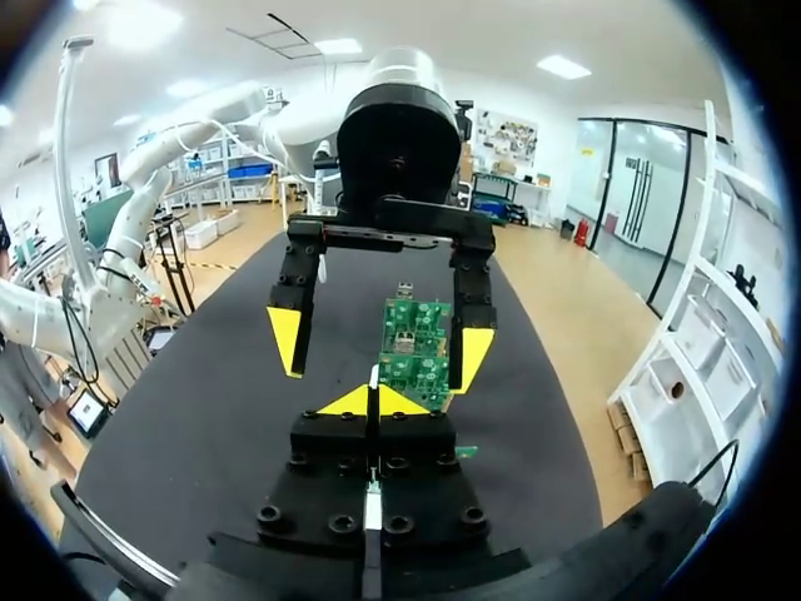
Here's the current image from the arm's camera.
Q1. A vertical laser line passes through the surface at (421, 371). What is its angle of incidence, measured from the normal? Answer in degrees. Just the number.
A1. 88

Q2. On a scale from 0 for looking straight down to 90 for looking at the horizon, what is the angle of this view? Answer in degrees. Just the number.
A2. 56

